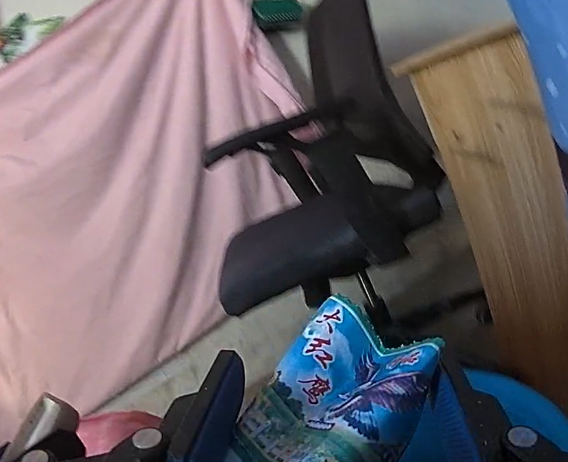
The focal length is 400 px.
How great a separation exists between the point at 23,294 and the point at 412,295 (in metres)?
1.276

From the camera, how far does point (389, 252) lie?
0.583 m

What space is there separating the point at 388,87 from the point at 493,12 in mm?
1366

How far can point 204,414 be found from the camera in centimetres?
8.5

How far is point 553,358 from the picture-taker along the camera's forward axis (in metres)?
0.542

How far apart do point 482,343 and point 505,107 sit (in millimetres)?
681

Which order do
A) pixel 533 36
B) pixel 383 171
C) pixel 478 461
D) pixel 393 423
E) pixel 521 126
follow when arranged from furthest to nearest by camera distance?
pixel 383 171, pixel 521 126, pixel 533 36, pixel 393 423, pixel 478 461

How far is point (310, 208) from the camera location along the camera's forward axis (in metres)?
0.893

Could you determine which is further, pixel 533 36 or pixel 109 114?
pixel 109 114

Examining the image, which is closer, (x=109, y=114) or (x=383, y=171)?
(x=109, y=114)

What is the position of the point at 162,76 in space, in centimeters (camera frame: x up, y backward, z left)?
(46.3, -109.8, 37.2)

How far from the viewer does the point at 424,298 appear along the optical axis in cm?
123.8

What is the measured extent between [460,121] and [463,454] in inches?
21.61

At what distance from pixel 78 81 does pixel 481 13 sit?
5.203 feet

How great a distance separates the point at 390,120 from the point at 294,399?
1.830 feet

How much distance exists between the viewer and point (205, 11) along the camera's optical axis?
109.1 centimetres

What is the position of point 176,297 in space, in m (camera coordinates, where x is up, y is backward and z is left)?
(-0.193, -1.148, 0.322)

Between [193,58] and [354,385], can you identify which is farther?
[193,58]

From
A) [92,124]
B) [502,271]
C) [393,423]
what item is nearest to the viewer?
[393,423]

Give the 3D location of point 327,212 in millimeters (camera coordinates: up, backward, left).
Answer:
(36, -773, -85)

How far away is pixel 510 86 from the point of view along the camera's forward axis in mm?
415

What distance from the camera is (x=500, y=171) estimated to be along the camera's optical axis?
50.0 cm

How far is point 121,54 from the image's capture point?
105.6 cm
